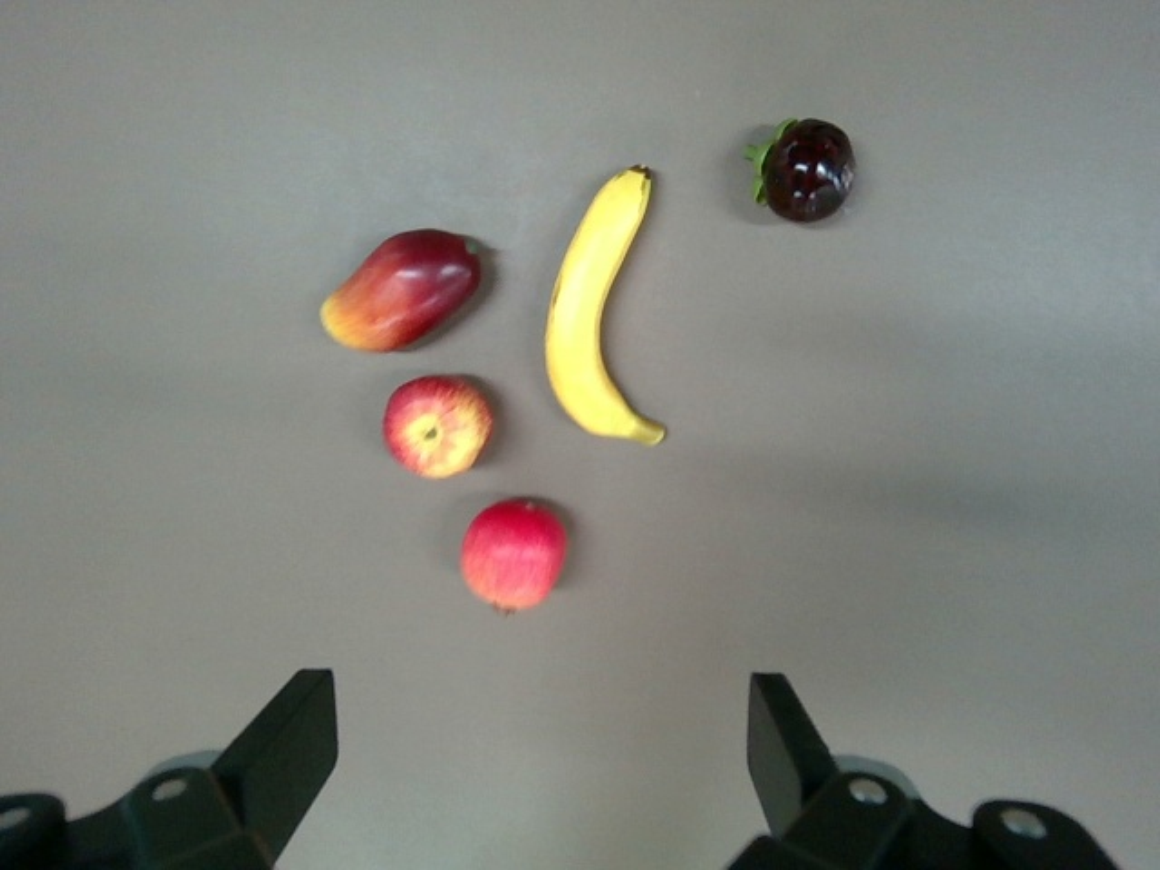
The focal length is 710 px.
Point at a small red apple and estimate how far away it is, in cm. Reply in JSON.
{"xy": [437, 417], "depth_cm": 48.3}
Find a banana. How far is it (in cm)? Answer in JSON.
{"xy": [586, 390], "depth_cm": 49.4}
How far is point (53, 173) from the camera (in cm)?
53.9
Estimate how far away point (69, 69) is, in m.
0.518
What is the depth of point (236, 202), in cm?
52.7
